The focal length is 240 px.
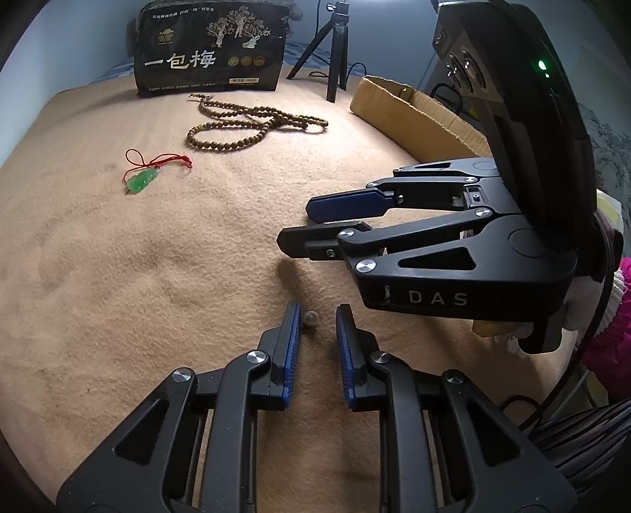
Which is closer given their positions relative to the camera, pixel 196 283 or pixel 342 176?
pixel 196 283

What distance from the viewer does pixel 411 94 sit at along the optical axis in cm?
37.6

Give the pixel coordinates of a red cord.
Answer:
[159, 161]

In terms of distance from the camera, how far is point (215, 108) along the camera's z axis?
0.248m

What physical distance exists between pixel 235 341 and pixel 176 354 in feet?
0.104

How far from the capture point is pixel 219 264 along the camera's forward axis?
132 millimetres

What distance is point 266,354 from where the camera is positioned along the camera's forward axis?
0.257ft

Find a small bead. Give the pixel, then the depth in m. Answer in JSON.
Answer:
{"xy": [310, 317], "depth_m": 0.126}

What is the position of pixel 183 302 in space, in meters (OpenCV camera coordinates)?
(-0.070, 0.028, 0.113)

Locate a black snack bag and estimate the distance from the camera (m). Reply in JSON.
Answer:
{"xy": [213, 51], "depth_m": 0.246}

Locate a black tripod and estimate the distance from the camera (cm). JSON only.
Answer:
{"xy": [335, 51], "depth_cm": 31.7}

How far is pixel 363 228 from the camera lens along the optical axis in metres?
0.109

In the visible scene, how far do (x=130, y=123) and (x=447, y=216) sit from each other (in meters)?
0.322

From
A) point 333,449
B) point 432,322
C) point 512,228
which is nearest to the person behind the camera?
point 512,228

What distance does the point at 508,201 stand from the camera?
77 millimetres

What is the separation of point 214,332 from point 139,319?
43 mm

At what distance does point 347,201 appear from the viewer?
0.485 feet

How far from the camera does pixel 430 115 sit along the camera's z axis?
0.374 meters

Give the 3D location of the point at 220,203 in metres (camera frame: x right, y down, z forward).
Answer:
(-0.067, -0.032, 0.158)

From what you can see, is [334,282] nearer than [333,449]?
No

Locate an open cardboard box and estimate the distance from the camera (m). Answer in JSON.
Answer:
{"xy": [417, 115], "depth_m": 0.244}

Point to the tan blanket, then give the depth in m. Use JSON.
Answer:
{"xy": [118, 276], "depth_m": 0.107}

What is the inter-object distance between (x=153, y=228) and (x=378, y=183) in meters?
0.147
